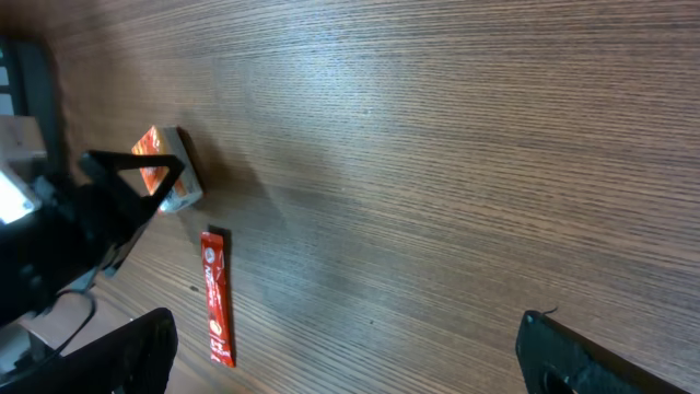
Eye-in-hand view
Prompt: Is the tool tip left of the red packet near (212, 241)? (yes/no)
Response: no

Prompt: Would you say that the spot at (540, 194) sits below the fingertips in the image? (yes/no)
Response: No.

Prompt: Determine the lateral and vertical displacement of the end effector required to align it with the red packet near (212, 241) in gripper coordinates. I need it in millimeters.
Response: It's 132mm left and 112mm down.

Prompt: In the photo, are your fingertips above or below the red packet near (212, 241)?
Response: The fingertips appear below the red packet near (212, 241) in the photo.

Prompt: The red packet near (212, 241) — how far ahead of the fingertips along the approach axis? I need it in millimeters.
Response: Looks like 224mm.

